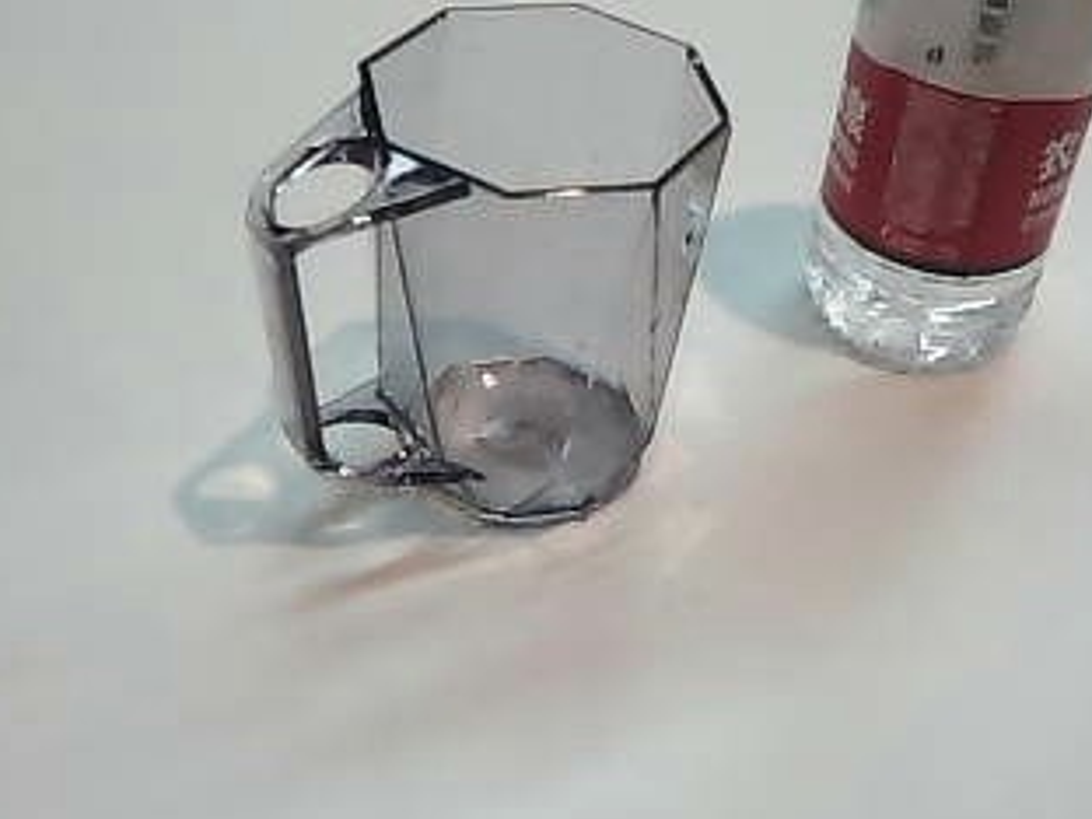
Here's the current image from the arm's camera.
Input: how far away is the mug at (537,148) from the camera in this shot
[inches] Answer in a sentence.
Output: Relative to the camera, the mug at (537,148) sits at a depth of 14.6 in.
Input: For my lab report, what is the width of the mug at (537,148), in inches? Answer in a sentence.
Output: In reality, the mug at (537,148) is 3.8 in wide.
